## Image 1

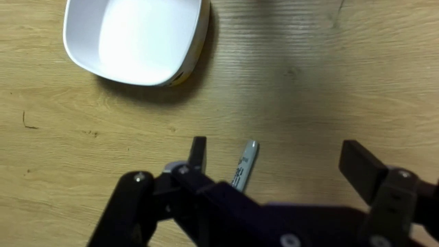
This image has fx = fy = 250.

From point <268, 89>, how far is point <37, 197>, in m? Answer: 0.400
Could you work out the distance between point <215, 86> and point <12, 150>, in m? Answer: 0.354
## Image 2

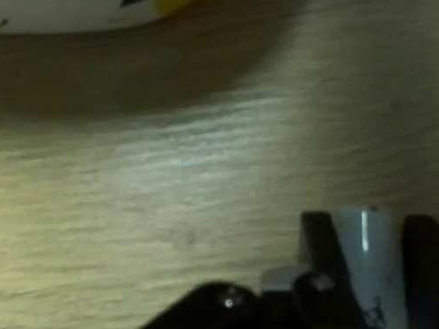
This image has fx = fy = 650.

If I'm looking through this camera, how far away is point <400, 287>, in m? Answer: 0.159
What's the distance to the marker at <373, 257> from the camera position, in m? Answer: 0.159
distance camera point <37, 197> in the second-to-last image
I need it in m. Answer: 0.405
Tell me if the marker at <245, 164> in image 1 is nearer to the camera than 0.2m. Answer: No
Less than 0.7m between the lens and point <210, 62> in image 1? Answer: Yes
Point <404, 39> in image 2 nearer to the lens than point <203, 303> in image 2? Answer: No
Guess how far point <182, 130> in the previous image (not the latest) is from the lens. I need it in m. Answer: 0.360
